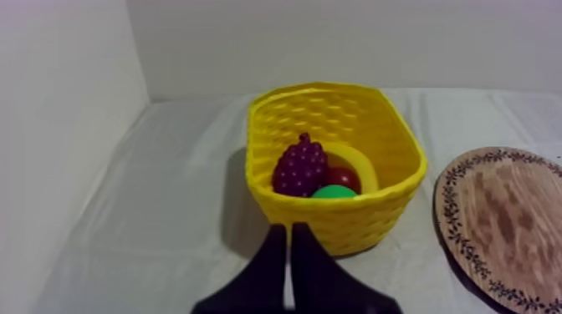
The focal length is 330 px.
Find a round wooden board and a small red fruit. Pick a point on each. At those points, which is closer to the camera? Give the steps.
Round wooden board: at (502, 226), depth ~ 33.5 cm
Small red fruit: at (342, 177), depth ~ 38.9 cm
Comparison: 33.5 < 38.9
Closer to the camera: round wooden board
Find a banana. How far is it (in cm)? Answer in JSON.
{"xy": [355, 163], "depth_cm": 42.4}
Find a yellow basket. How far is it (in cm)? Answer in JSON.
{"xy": [334, 219], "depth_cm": 27.8}
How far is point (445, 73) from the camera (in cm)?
63.6
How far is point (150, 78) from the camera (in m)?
0.687
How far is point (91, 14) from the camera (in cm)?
45.9
